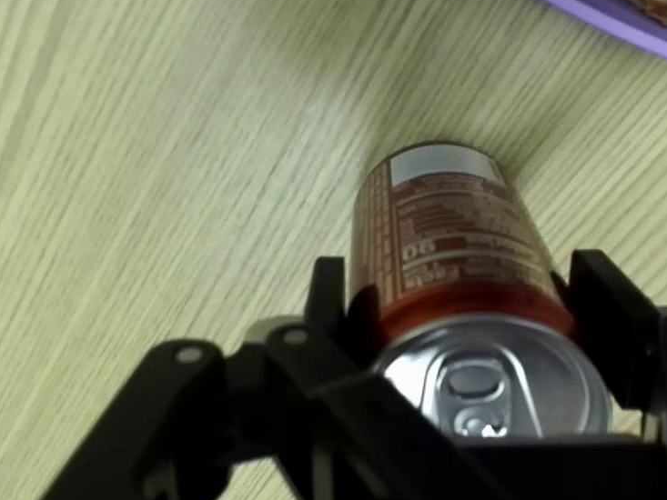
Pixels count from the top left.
[request] camera to the spot at pixel 156,300 distance pls
Measure in inches. Leave out the unit.
[reply] 10
[request] What is the Euclidean distance between the spot at pixel 156,300 and the spot at pixel 291,153 (inches)? Leave out the unit.
[reply] 3
[request] Depth estimate for the spot at pixel 228,209, please. Measure in inches. Leave out the unit.
[reply] 10
[request] For this image, is the camera closer to the spot at pixel 648,426 or not, when compared with the spot at pixel 291,153? (yes/no)
[reply] yes
[request] how far away is the spot at pixel 528,70 from the camera in this shot
Measure in inches. Leave out the unit.
[reply] 8
[request] Depth to the spot at pixel 502,385, please. Measure in inches. Leave out the unit.
[reply] 6
[request] What's the as-the-crow-flies distance from the spot at pixel 648,426 to the spot at pixel 528,70 (inches)? Leave out the unit.
[reply] 5
[request] From where this photo was taken, how far away is the spot at pixel 555,41 (inches)? Leave out the unit.
[reply] 8
